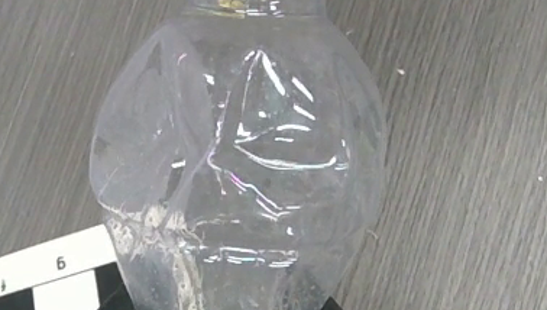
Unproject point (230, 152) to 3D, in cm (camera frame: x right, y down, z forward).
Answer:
(-0.7, 0.0, 9.6)

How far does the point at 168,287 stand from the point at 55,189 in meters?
0.254

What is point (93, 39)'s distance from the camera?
35.2 cm

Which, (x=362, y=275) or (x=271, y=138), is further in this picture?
(x=362, y=275)

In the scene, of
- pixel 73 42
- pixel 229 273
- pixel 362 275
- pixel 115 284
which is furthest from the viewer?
pixel 73 42

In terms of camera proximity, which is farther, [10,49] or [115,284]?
[10,49]

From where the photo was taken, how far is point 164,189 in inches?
3.83

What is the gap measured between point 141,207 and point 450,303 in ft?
0.648

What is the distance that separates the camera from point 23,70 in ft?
1.179

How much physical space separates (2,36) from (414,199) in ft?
0.852

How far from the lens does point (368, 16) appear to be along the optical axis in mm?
313

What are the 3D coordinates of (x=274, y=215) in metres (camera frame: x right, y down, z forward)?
(0.000, 0.009, 0.096)

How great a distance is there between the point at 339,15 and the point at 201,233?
0.785 feet

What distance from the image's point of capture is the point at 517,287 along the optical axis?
259 mm

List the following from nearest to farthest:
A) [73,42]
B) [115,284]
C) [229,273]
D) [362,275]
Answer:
1. [229,273]
2. [362,275]
3. [115,284]
4. [73,42]

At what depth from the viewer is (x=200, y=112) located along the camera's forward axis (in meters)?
0.098

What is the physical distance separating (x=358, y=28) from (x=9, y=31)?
208mm

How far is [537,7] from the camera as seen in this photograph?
0.292 metres

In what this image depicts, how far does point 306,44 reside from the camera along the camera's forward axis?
0.333ft

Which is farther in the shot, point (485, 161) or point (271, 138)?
point (485, 161)

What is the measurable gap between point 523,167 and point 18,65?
0.907 ft

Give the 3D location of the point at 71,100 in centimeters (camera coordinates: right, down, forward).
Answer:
(-11.3, -3.0, 34.4)

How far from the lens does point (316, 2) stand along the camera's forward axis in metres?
0.105
